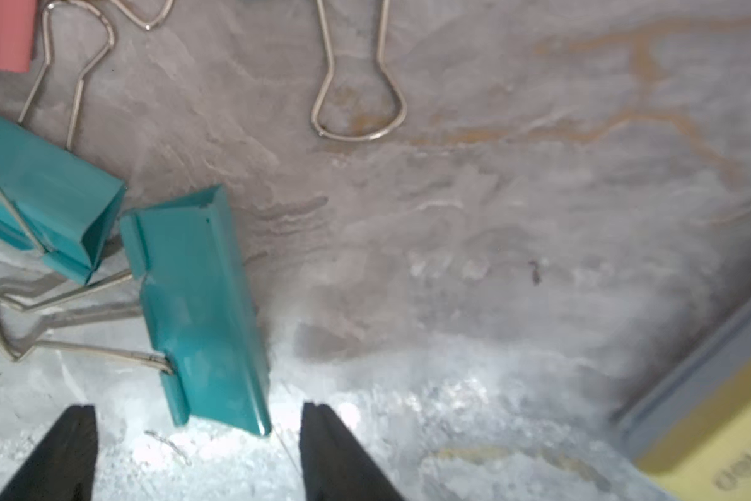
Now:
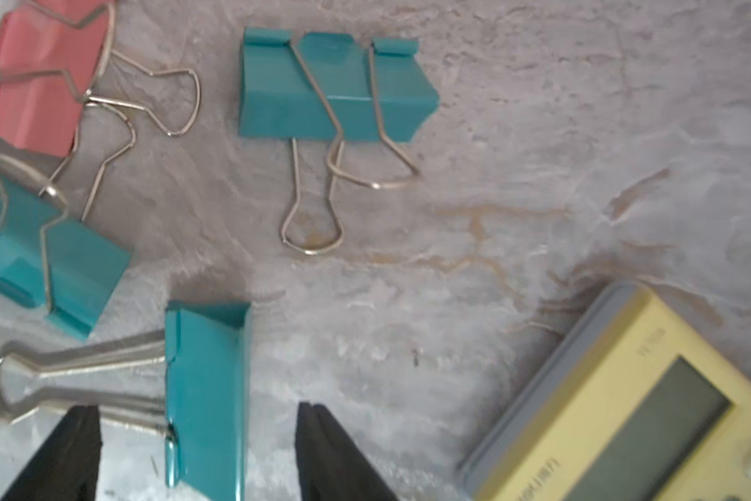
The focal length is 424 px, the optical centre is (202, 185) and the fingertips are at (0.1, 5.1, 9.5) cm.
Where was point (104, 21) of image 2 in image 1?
out of view
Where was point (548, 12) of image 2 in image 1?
out of view
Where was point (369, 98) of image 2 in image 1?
out of view
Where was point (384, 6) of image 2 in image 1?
out of view
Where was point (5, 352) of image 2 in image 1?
[0, 292]
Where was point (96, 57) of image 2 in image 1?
out of view
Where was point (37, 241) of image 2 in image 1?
out of view
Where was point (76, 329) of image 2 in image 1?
[73, 270]
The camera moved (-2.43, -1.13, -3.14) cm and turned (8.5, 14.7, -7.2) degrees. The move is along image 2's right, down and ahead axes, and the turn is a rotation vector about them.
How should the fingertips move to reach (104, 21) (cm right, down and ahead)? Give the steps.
In image 1: out of view, so can't triangulate
Depth by eye ≈ 12.1 cm
Right of the camera ≈ -2.8 cm
Down from the camera ≈ -4.4 cm
From the fingertips = (right, down, depth) - fingertips = (-2.8, -4.4, 12.1) - (0.1, 5.1, 9.5) = (-2.9, -9.5, 2.6) cm
Would the fingertips close on that exact spot? no
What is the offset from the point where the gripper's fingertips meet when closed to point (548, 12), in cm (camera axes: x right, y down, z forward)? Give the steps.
In image 1: out of view, so can't triangulate
Depth by eye ≈ 13.3 cm
Right of the camera ≈ 10.9 cm
Down from the camera ≈ -5.0 cm
From the fingertips = (right, down, depth) - fingertips = (10.9, -5.0, 13.3) - (0.1, 5.1, 9.5) = (10.8, -10.1, 3.8) cm
Would the fingertips close on that exact spot? no
